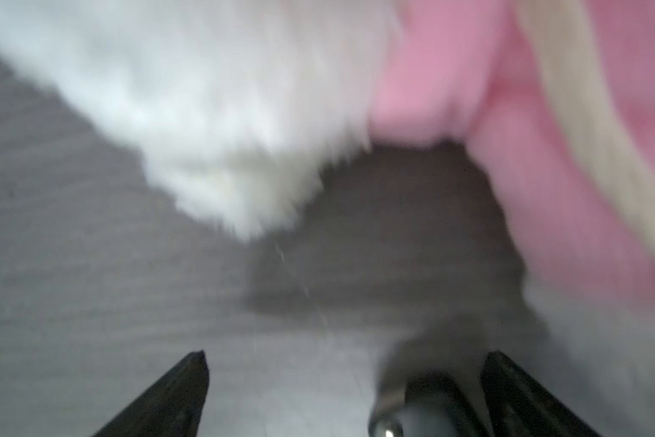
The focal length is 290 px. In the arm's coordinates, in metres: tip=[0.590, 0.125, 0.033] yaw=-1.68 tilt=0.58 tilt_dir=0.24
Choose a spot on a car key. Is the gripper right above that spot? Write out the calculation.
Car key: pixel (426, 409)
Where the gripper would land: (365, 346)
Error right in the image ≈ 0.022 m
Error up in the image ≈ -0.011 m
Image right, in the arm's axes = (cos(yaw), sin(yaw)) = (cos(-1.68), sin(-1.68)) = (-0.109, -0.994)
Image up, in the arm's axes = (-sin(yaw), cos(yaw)) = (0.994, -0.109)
Move = error right × image right + error up × image up = 0.022 × (-0.109, -0.994) + (-0.011) × (0.994, -0.109) = (-0.013, -0.021) m
Target = tip + move = (0.590, 0.125) + (-0.013, -0.021) = (0.577, 0.104) m
Length of the move = √((-0.013)² + (-0.021)²) = 0.025 m
Lined up (within 0.02 m)? 0.025 ≥ 0.02, so no
